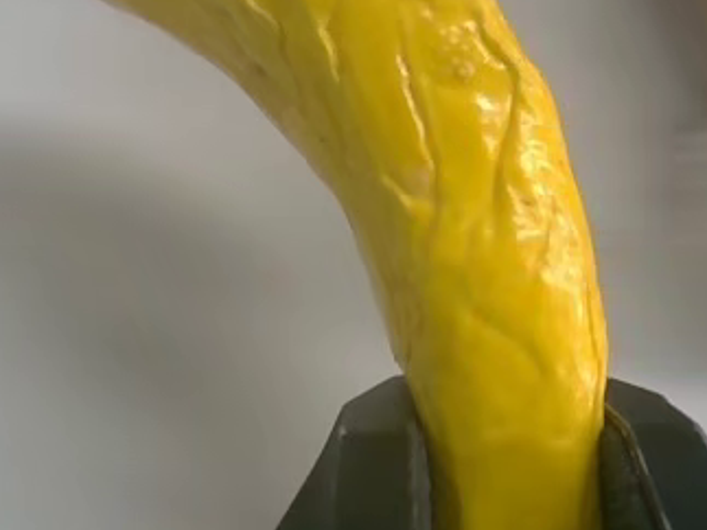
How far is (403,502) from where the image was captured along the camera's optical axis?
64 millimetres

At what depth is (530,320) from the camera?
74 millimetres

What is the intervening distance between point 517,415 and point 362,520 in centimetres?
1.7

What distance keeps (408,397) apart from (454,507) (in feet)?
0.038

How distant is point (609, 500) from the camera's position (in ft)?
0.232

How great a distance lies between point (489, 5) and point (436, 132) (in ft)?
0.043

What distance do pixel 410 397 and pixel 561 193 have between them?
0.023 m

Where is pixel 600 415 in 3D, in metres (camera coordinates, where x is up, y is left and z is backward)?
(-0.013, -0.022, -0.075)

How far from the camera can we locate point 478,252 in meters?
0.075

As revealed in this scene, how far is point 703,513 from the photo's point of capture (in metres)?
0.063

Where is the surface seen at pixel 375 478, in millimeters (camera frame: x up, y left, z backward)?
(-17, -2, -67)

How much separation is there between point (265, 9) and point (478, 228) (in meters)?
0.029

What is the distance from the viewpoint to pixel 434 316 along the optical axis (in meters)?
0.075

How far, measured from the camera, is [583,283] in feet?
0.248

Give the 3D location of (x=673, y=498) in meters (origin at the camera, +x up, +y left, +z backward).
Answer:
(-0.018, -0.025, -0.064)

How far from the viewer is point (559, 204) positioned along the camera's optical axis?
0.251 ft

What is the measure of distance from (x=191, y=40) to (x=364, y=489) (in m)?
0.050

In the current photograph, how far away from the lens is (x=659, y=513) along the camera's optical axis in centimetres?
6.3
